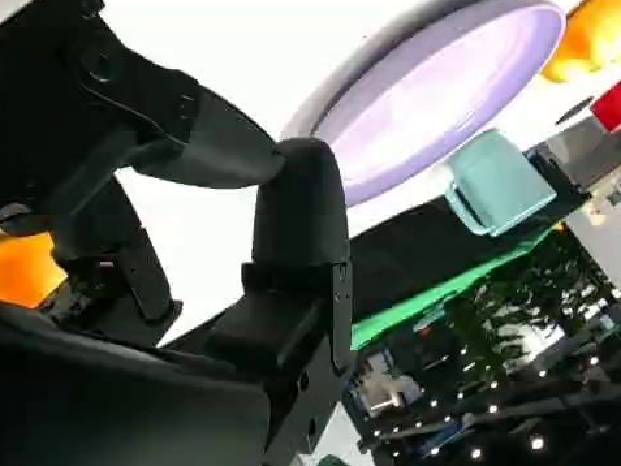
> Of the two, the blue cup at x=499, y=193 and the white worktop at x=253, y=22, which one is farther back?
Looks like the blue cup.
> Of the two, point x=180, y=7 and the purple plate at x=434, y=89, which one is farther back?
Looks like the purple plate at x=434, y=89.
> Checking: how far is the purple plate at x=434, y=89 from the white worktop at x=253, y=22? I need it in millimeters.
Approximately 183 millimeters.
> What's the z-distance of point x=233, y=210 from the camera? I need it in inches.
Around 14.1 inches.
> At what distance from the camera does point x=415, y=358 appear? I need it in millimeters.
It's roughly 4453 millimeters from the lens.
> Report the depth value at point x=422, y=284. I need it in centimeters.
Estimated at 101.7 centimeters.
